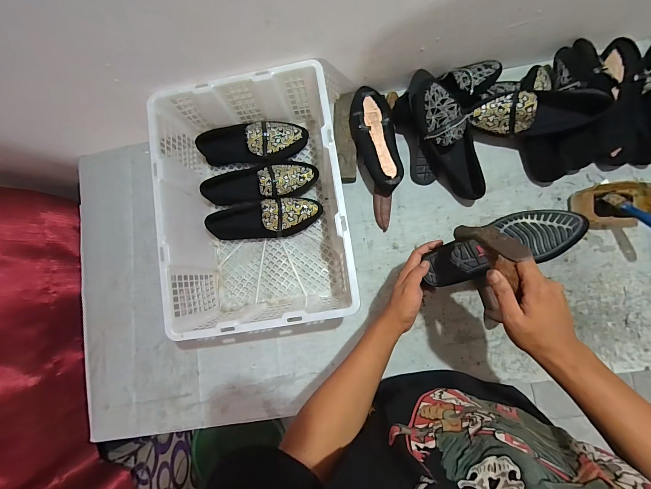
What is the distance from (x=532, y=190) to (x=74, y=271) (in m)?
1.177

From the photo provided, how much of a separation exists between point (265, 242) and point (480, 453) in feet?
1.779

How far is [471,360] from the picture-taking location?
0.628m

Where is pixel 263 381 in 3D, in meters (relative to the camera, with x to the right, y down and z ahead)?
(-0.137, 0.301, 0.666)

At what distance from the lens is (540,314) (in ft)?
1.194

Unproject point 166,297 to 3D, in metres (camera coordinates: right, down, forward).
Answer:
(-0.289, 0.097, 0.549)

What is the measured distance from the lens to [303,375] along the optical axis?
654mm

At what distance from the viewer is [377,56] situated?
23.52 inches

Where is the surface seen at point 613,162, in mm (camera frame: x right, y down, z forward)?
(593, -168, 622)

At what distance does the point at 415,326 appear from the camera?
0.645 meters

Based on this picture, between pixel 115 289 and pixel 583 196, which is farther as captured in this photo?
pixel 115 289

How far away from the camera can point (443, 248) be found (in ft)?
1.696

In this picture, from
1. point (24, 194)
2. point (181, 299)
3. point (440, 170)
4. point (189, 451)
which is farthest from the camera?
point (189, 451)

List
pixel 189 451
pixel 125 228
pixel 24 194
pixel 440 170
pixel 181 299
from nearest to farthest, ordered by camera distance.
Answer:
pixel 181 299, pixel 440 170, pixel 125 228, pixel 24 194, pixel 189 451

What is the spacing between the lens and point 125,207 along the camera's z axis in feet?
2.407

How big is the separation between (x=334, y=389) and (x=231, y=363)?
1.086 feet

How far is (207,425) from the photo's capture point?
2.155 feet

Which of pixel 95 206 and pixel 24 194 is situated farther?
pixel 24 194

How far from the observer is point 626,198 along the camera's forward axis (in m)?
0.617

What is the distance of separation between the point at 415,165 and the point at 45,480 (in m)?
1.159

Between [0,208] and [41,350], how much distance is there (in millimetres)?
375

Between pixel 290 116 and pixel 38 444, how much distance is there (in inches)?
38.84

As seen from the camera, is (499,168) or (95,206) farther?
(95,206)
